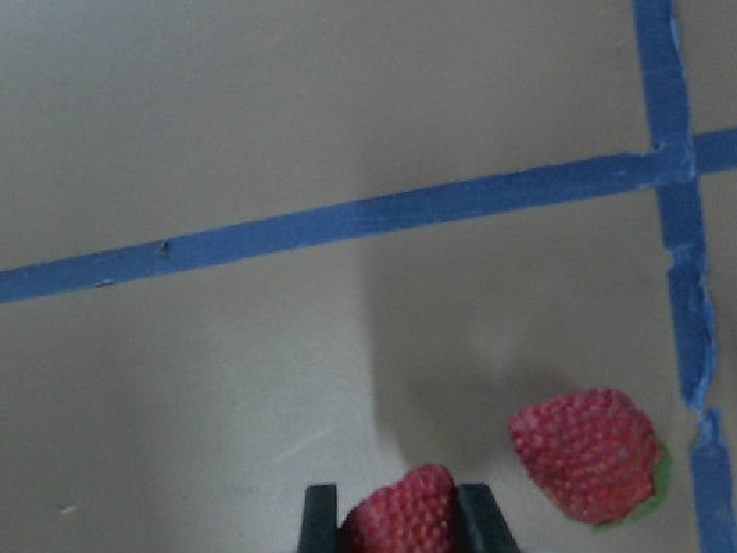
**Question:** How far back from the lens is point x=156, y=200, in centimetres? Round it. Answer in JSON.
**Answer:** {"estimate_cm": 18}

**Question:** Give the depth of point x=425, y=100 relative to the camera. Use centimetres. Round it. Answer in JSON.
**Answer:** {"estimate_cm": 17}

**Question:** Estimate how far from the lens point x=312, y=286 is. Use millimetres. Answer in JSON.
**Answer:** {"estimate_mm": 180}

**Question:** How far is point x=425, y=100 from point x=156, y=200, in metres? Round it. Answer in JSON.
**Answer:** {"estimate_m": 0.08}

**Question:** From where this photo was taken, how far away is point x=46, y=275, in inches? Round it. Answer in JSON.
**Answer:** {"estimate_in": 8}

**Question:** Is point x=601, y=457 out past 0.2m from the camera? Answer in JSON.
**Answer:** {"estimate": false}

